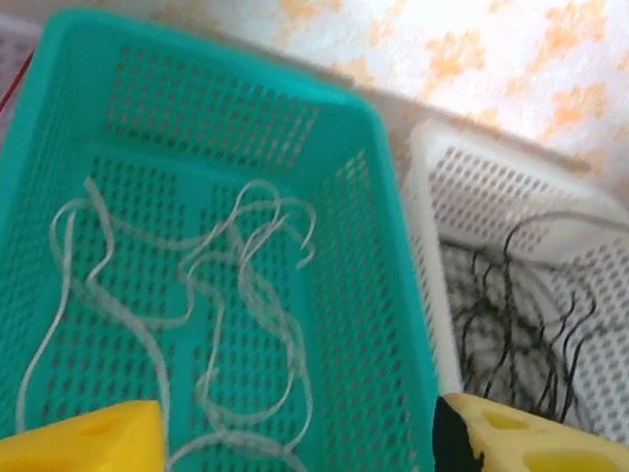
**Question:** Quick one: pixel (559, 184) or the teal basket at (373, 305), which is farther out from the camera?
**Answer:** Pixel (559, 184), I'd say.

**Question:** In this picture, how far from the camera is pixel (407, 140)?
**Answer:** Roughly 53.6 centimetres.

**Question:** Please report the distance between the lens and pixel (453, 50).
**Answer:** The camera is 45.6 centimetres from pixel (453, 50).

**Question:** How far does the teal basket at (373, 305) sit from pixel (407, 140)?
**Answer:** It comes to 21.7 centimetres.

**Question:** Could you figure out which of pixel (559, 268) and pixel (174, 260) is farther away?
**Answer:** Pixel (559, 268), it's more distant.

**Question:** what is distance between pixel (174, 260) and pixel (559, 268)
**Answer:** It comes to 40.4 centimetres.

